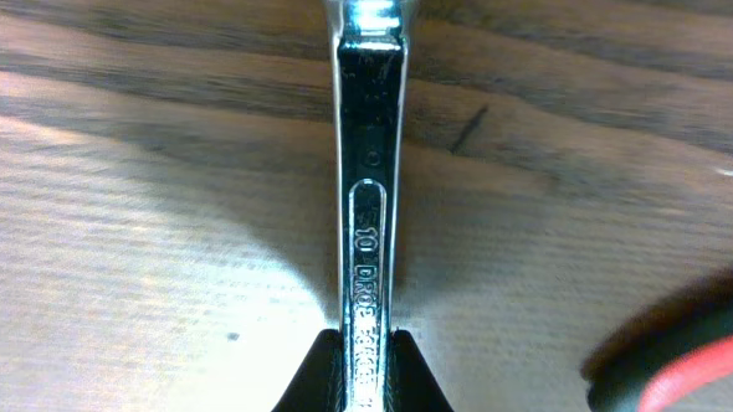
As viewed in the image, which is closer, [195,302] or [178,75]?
[178,75]

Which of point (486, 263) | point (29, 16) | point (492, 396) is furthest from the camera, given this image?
point (492, 396)

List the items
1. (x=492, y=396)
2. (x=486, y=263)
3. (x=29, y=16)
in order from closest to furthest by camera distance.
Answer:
(x=29, y=16), (x=486, y=263), (x=492, y=396)

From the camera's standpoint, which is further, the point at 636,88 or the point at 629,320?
the point at 629,320

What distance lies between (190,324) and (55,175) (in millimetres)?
47

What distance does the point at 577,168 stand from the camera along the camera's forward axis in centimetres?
8.0

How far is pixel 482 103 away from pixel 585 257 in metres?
0.05

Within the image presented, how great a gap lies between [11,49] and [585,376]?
154mm

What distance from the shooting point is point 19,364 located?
0.378 feet

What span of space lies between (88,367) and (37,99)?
0.08 meters

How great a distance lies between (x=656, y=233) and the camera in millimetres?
88

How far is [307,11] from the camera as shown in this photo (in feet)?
0.21

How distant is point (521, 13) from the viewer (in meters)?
0.07

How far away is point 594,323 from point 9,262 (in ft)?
0.48

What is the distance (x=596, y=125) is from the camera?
0.07 meters

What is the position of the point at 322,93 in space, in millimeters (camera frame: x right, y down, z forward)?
(-8, -20, 72)

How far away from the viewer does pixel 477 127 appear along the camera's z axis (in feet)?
0.25

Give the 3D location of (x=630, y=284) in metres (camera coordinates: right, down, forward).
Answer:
(0.064, 0.019, 0.096)

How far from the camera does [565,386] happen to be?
11.9 centimetres

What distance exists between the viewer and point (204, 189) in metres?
0.08

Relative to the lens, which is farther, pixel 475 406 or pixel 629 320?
pixel 475 406

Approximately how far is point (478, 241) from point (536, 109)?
0.03 metres

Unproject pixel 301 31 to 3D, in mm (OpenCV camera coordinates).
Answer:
(-11, -29, 67)
